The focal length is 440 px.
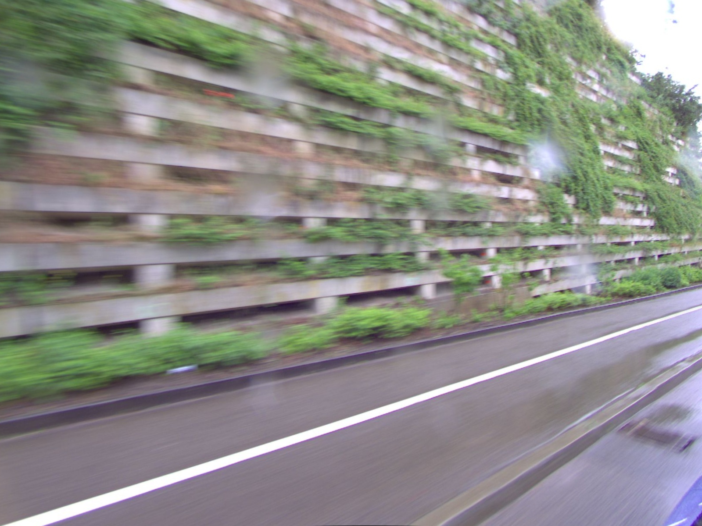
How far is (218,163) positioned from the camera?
594 cm

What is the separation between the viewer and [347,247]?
23.2 feet

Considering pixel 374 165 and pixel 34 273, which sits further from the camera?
pixel 374 165

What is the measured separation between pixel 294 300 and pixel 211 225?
164 centimetres

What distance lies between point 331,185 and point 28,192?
405cm

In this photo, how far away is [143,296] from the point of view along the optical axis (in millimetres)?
5006

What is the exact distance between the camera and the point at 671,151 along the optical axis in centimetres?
2216

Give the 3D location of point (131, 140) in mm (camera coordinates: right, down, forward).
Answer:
(-2586, -1387, 5221)

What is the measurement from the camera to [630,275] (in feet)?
43.9

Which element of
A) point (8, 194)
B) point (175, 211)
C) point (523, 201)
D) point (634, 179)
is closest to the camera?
point (8, 194)

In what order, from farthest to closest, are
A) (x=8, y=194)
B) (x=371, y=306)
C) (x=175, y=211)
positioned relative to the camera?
(x=371, y=306) → (x=175, y=211) → (x=8, y=194)

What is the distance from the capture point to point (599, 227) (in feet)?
44.3

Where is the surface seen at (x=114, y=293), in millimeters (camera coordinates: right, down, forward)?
(-2621, 331, 4939)

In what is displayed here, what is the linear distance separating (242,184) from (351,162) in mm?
2017

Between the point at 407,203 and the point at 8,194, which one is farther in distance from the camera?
the point at 407,203

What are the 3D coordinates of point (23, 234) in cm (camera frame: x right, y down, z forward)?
(-329, -27, 450)

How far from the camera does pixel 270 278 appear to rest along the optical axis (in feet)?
20.0

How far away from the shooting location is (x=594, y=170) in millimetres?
13683

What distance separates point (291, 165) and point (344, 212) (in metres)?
1.16

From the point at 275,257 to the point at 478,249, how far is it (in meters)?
5.39

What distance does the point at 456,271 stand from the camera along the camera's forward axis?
7.11 metres

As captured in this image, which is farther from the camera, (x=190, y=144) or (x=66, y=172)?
(x=190, y=144)

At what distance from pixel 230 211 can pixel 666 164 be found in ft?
72.8
